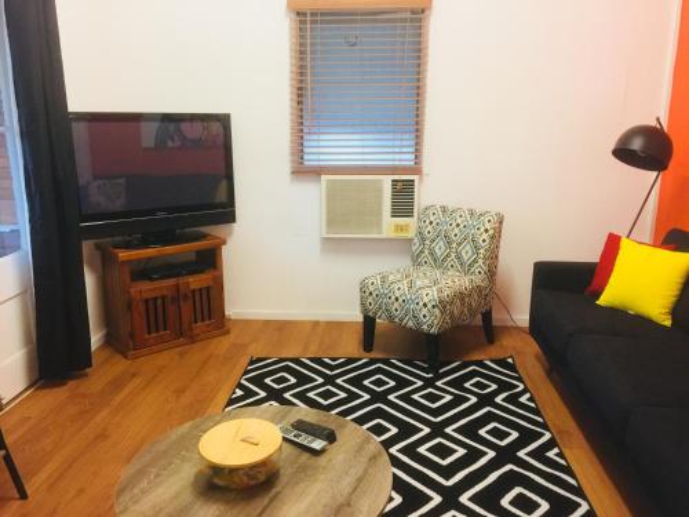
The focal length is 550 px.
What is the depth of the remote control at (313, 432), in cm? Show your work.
Edges: (293, 421), (336, 440)
Actual size across the view: about 13.5 cm
Size in pixels = sqrt((336 - 293)^2 + (440 - 421)^2) = 47 px
Depth = focal length * actual size / size in pixels = 550 * 13.5 / 47 = 158.0 cm
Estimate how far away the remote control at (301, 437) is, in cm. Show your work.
Edges: (279, 428), (326, 448)
Actual size across the view: about 14.5 cm
Size in pixels = sqrt((326 - 279)^2 + (448 - 428)^2) = 51 px
Depth = focal length * actual size / size in pixels = 550 * 14.5 / 51 = 156.4 cm
